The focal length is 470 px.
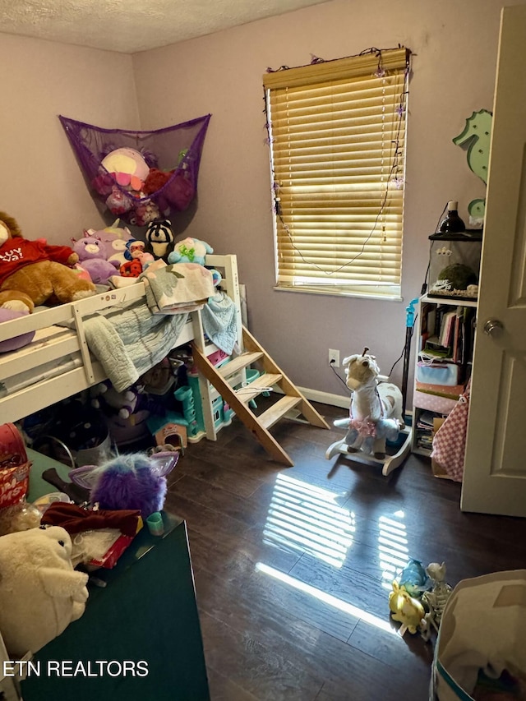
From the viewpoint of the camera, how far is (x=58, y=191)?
282 cm

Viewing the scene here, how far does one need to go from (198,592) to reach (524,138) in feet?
6.56

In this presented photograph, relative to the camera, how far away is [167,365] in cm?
269

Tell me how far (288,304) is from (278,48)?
143cm

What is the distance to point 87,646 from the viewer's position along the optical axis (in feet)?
2.95

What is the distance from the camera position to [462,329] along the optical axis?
2.19 metres

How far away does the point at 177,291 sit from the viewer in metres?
2.38

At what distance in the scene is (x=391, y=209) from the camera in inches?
99.9

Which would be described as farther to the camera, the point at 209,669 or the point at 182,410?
the point at 182,410

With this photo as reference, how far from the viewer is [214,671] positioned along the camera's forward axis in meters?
1.51

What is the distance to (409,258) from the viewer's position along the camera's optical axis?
2.56 m

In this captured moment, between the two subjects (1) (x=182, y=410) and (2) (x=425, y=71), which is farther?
(1) (x=182, y=410)

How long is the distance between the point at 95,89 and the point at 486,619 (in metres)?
3.30

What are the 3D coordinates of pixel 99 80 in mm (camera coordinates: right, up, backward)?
(-1019, 1680, -2922)

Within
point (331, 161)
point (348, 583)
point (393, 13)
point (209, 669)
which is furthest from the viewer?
point (331, 161)

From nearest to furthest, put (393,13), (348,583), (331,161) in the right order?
(348,583) < (393,13) < (331,161)

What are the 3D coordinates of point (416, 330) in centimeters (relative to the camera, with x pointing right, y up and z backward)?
(86, 11, -265)

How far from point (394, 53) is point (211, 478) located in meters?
2.28

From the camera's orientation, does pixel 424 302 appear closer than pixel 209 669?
No

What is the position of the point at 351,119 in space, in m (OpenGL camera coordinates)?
(0.47, 1.22, -2.48)

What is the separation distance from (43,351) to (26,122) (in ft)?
4.95

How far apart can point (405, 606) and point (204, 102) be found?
2867 mm

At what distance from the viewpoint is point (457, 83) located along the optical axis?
7.14 feet
